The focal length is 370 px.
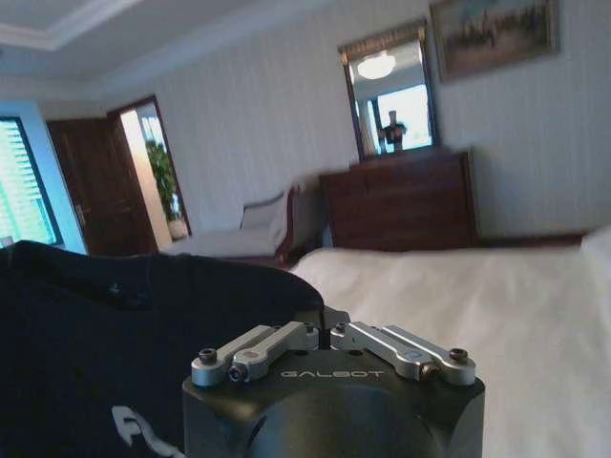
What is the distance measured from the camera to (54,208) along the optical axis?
4573 mm

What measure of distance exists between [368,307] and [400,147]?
2.455 meters

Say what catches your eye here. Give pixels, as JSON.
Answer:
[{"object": "shirt", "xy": [115, 354]}]

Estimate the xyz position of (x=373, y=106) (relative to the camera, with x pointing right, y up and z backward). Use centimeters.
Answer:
(62.2, 108.3, -321.7)

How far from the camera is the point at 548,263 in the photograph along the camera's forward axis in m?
1.151

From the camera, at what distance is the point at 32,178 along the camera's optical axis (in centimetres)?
452.3

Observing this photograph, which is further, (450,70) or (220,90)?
(220,90)

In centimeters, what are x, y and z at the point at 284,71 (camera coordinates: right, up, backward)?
(-15.7, 152.2, -352.4)

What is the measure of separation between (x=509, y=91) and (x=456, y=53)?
48.5 cm

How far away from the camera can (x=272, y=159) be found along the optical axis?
3855mm

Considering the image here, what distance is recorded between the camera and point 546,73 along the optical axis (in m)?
2.644

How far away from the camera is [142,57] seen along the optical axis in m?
4.186

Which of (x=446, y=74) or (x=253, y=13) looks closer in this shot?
(x=446, y=74)

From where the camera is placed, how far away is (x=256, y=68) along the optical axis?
11.981 ft

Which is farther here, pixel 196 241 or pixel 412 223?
pixel 196 241

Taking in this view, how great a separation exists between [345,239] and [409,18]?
1834 millimetres

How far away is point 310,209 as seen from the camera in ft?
10.725

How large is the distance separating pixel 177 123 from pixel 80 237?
5.909 ft
